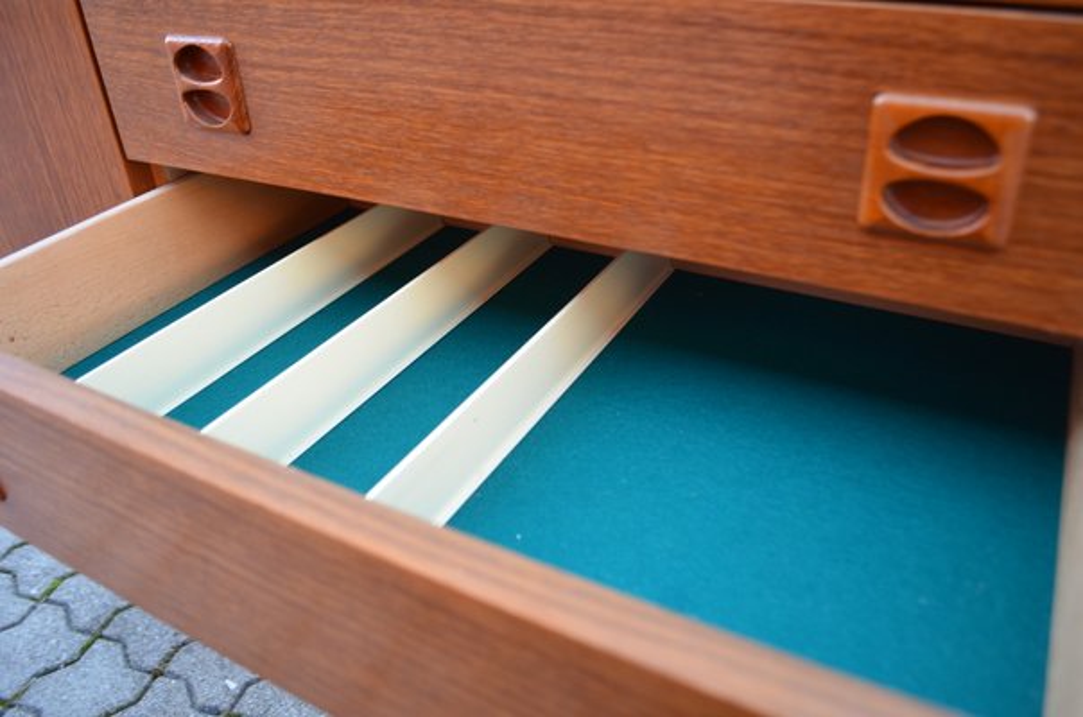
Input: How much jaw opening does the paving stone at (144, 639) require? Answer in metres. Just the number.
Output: 0.100
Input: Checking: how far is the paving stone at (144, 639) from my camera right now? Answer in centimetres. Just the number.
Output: 195.4
